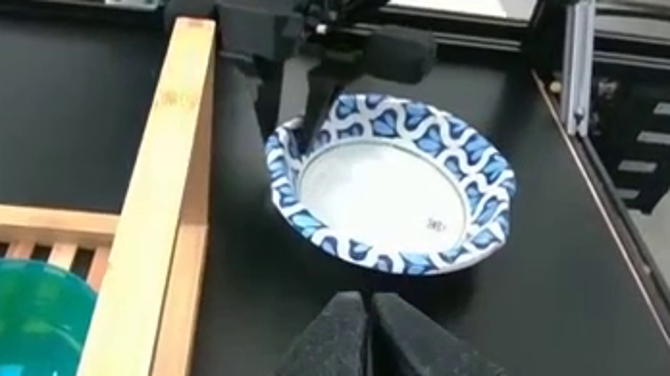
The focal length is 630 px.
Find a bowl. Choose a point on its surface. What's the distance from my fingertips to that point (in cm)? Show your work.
Where the fingertips would meet: at (369, 320), depth ≈ 11.0 cm
Bowl: at (393, 193), depth ≈ 48.8 cm
Forward = object depth - fingertip depth = 48.8 - 11.0 = 37.8 cm
Right of the fingertips ≈ 5.4 cm
Down from the fingertips ≈ -3.3 cm
Total distance = √(forward² + right² + down²) = √(37.8² + 5.4² + (-3.3)²) = 38.3 cm
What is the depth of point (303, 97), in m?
0.571
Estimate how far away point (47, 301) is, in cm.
34.3
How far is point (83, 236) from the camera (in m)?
0.405
